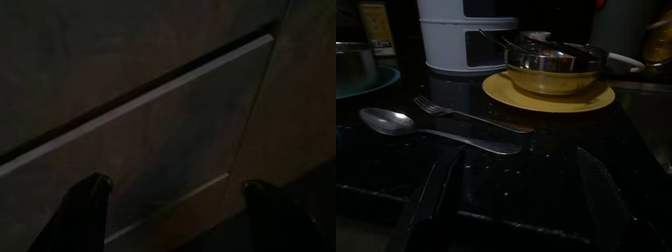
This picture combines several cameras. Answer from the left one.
(1) Are the camera and the drawer fronts at pixel x=76, y=132 separated by more than 70 centimeters? Yes or no?
Solution: No.
(2) So how far away from us is point x=150, y=88 in this picture?
Solution: Around 28.5 centimeters.
(3) Is point x=309, y=27 more distant from the camera than 20 centimeters? Yes or no?
Solution: Yes.
(4) Is point x=154, y=207 located more distant from the camera compared to point x=286, y=83? Yes or no?
Solution: Yes.
